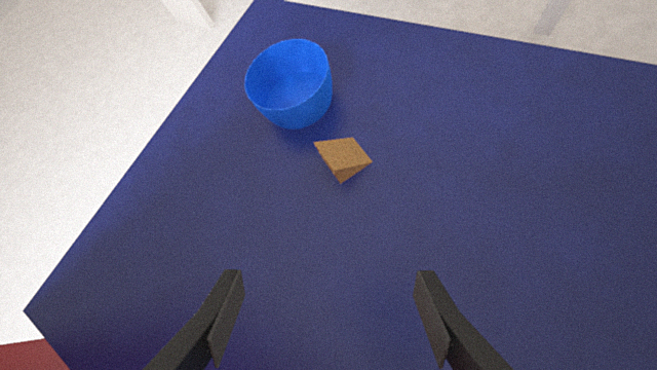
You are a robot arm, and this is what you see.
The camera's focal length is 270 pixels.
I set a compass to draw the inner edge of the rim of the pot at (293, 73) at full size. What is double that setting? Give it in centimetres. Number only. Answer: 12.9
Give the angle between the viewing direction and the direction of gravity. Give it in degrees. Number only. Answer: 24
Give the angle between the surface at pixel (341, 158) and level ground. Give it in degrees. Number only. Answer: 41
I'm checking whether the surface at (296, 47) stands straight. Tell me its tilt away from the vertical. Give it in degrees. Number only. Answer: 2
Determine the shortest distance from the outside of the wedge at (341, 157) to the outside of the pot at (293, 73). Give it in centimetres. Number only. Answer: 5.5
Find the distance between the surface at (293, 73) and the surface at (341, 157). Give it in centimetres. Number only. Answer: 21.1
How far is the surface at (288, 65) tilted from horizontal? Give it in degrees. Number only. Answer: 79
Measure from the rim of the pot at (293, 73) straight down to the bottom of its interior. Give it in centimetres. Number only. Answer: 6.0
